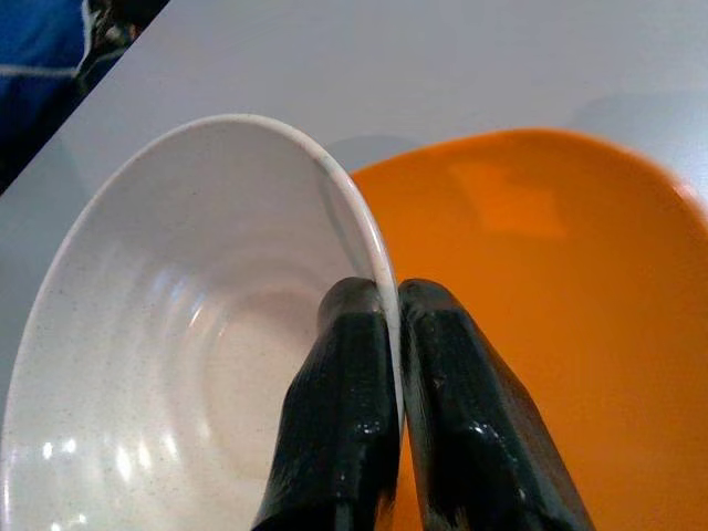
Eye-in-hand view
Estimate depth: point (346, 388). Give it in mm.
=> Close to 62 millimetres.
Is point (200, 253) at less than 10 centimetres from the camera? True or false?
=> False.
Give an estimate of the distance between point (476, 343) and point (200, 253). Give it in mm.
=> I'd say 129 millimetres.
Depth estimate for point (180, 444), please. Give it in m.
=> Point (180, 444) sits about 0.168 metres away.
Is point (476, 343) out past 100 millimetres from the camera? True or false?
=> False.
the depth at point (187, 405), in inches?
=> It's roughly 6.8 inches from the lens.
